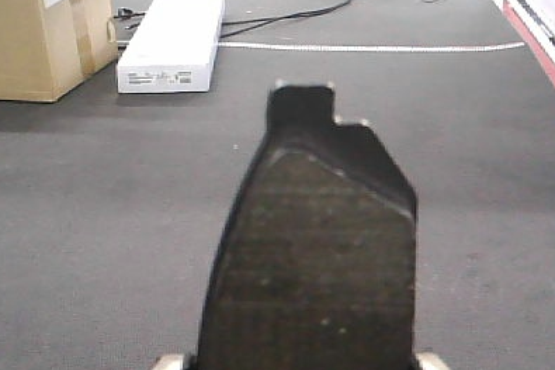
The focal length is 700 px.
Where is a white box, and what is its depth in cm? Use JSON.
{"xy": [172, 51], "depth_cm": 110.6}
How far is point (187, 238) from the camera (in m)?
0.685
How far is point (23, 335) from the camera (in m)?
0.555
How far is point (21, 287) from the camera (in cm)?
61.4
